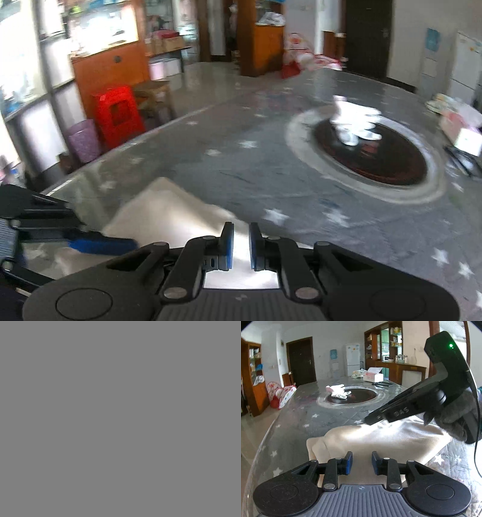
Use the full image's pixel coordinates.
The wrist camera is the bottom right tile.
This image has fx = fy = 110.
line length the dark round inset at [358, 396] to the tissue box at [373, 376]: 28.7 centimeters.
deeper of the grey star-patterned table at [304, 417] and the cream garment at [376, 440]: The grey star-patterned table.
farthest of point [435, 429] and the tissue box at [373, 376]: The tissue box at [373, 376].
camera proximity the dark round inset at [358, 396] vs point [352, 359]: The dark round inset at [358, 396].
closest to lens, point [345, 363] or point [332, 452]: Point [332, 452].
